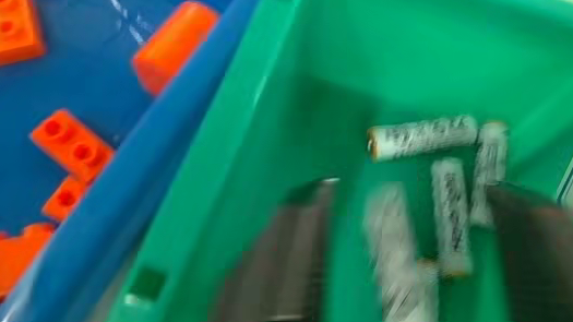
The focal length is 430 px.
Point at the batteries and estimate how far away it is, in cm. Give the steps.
Location: (421, 136)
Opposite edges: (421, 120), (425, 152)
Size in pixels = √((425 − 421)² + (152 − 120)²) = 32 px
Real size ≈ 1.4 cm
Distance = focal length × real size ÷ size in pixels = 430 × 1.4 ÷ 32 = 18.8 cm
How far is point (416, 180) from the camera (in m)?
0.192
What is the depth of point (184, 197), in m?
0.096
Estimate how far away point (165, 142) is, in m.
0.119
